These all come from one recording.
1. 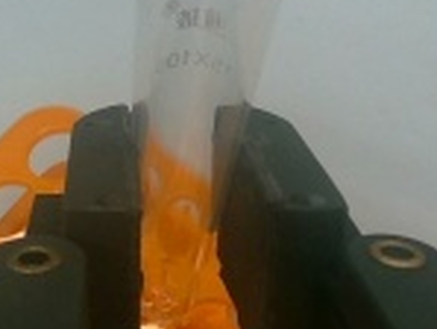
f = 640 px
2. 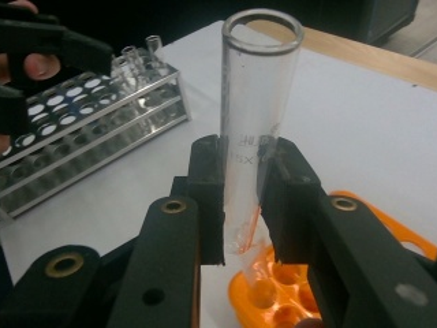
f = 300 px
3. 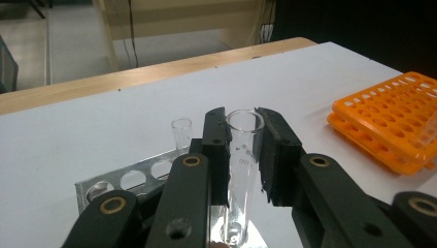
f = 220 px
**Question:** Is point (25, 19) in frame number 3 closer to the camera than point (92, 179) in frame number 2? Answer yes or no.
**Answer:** No.

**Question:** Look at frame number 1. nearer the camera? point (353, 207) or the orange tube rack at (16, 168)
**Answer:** The orange tube rack at (16, 168).

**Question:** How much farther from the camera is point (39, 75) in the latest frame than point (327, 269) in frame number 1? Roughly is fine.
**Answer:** 160 cm.

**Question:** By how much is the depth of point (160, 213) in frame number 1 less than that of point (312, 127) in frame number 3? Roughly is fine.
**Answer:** 26 cm.

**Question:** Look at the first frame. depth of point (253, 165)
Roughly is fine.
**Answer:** Around 9 cm.

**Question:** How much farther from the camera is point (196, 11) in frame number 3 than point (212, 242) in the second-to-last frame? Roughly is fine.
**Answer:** 146 cm.

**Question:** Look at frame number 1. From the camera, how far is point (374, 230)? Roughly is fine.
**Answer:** Around 22 cm.

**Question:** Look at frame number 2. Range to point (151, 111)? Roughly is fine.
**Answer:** Around 36 cm.

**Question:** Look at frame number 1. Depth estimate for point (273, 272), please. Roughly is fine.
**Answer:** Around 8 cm.

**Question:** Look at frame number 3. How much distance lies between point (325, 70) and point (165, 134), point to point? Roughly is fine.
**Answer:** Around 39 cm.

